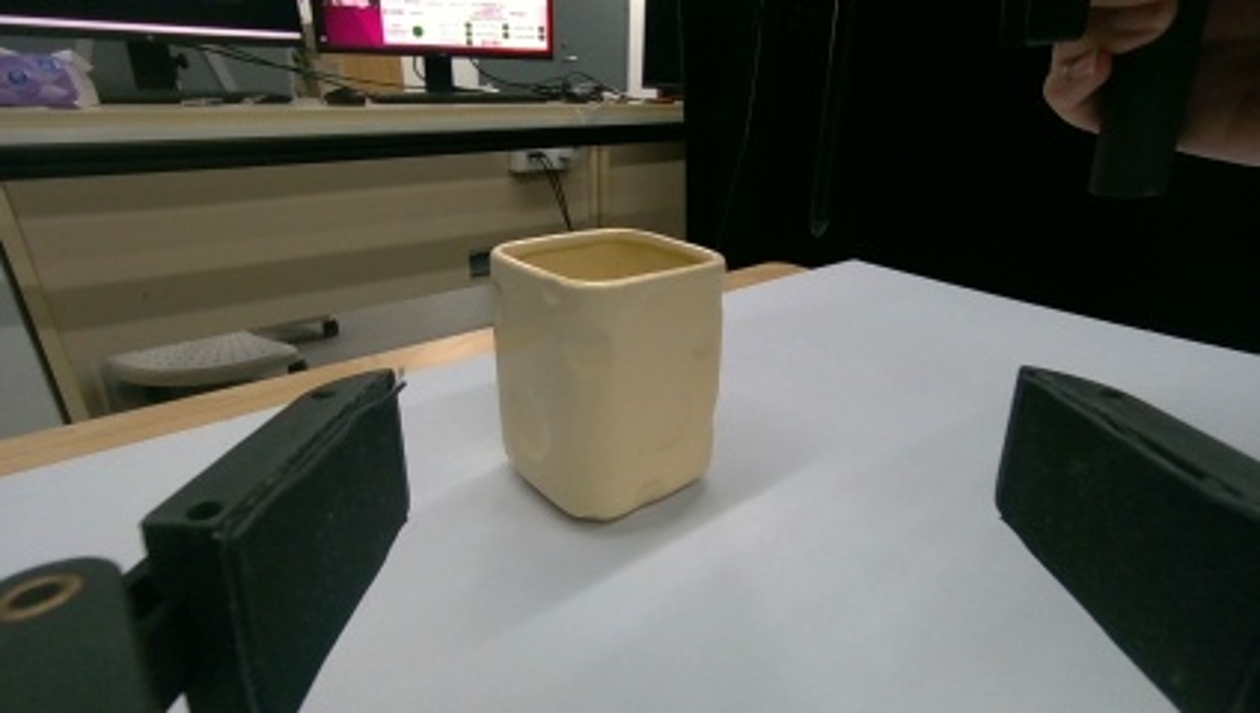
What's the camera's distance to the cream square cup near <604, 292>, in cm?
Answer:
About 23.2 cm
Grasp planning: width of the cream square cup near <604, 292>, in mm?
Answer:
About 96 mm
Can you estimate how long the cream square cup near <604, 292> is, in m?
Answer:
About 0.137 m
